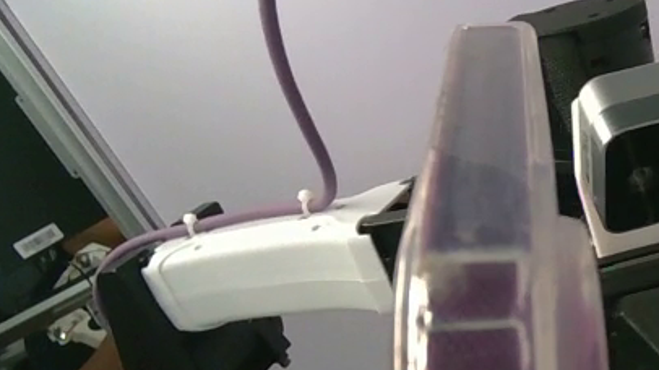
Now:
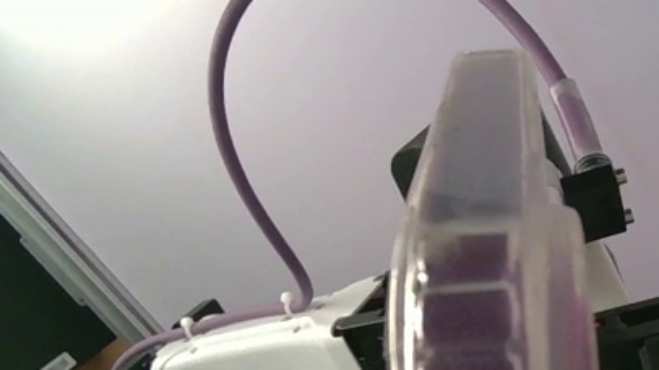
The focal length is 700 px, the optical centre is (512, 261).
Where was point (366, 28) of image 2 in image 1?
out of view
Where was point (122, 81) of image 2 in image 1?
out of view
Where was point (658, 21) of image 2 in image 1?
out of view
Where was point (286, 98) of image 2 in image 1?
out of view
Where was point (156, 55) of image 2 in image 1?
out of view
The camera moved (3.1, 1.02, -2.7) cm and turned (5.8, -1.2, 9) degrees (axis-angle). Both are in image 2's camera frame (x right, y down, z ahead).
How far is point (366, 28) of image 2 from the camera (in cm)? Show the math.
In image 1: out of view, so can't triangulate
Depth ≈ 68.9 cm
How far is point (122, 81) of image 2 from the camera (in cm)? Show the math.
In image 1: out of view, so can't triangulate
Depth ≈ 71.7 cm
